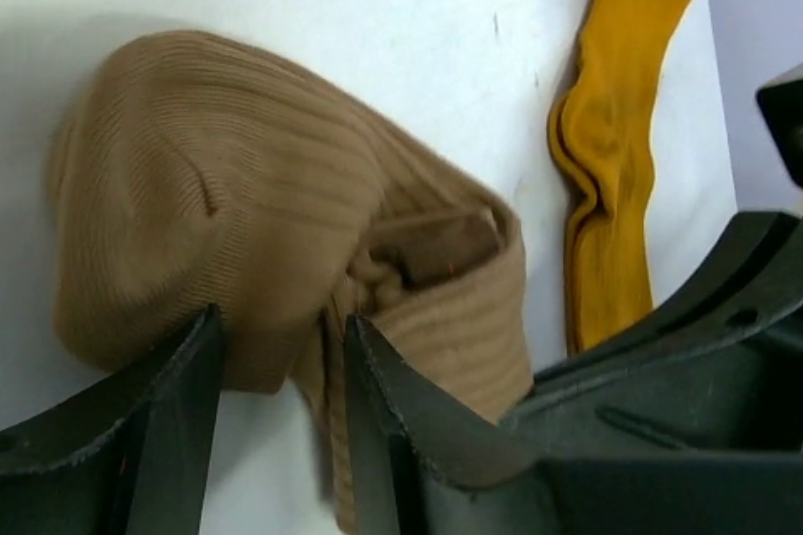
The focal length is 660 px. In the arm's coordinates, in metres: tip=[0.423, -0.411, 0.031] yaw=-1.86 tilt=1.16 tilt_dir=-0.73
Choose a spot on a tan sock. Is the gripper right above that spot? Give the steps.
Tan sock: at (217, 175)
Going straight down, the gripper lands at: (271, 328)
Gap right in the image ≈ -0.018 m
Gap up in the image ≈ 0.033 m
Image right, in the arm's axes = (cos(yaw), sin(yaw)) = (cos(-1.86), sin(-1.86)) = (-0.285, -0.958)
Image up, in the arm's axes = (-sin(yaw), cos(yaw)) = (0.958, -0.285)
Move = gap right · image right + gap up · image up = -0.018 · (-0.285, -0.958) + 0.033 · (0.958, -0.285) = (0.037, 0.008) m
Target = tip + move = (0.423, -0.411) + (0.037, 0.008) = (0.460, -0.403) m
Length of the move = √(0.037² + 0.008²) = 0.038 m
Lined up (within 0.02 m)? 0.038 ≥ 0.02, so no
